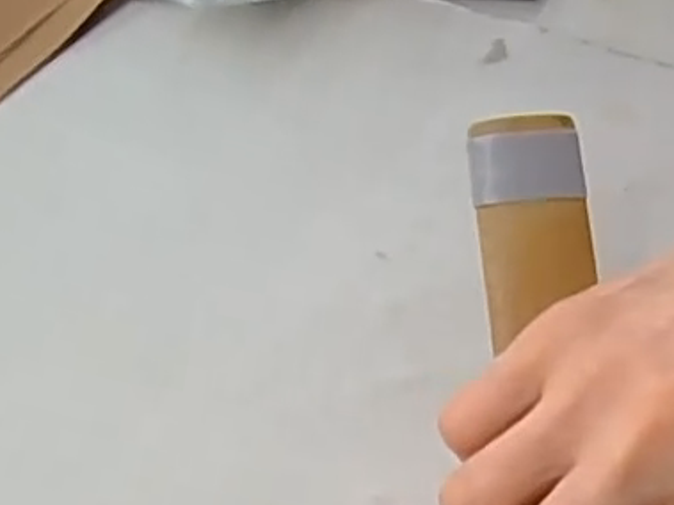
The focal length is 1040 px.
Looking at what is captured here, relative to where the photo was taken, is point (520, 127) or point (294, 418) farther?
point (294, 418)

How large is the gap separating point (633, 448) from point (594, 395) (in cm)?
1.7

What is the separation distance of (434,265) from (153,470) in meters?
0.110

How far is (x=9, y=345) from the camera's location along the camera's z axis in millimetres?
329

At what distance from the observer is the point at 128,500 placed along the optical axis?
0.990 feet

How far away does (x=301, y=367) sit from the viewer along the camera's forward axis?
33.0cm

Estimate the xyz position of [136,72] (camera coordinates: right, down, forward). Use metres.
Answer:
(-0.077, -0.069, 0.394)

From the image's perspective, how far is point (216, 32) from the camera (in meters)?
0.404

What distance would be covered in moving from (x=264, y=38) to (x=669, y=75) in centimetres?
16.1

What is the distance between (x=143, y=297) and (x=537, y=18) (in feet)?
0.642

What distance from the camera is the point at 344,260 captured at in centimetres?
35.1

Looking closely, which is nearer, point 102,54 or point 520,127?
point 520,127

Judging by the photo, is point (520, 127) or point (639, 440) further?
point (520, 127)

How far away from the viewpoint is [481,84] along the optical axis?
399mm

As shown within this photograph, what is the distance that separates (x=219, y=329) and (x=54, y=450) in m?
0.062

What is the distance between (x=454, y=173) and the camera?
369mm

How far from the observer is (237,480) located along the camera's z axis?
306 mm

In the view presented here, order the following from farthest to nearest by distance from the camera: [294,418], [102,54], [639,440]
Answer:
[102,54] → [294,418] → [639,440]

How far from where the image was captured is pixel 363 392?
1.059ft

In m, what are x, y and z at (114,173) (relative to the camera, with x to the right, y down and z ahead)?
(-0.079, -0.029, 0.371)

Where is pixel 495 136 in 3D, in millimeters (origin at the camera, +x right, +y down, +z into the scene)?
(43, -32, 283)

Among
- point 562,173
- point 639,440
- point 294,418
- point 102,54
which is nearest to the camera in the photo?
point 639,440

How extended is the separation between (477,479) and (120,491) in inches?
4.47
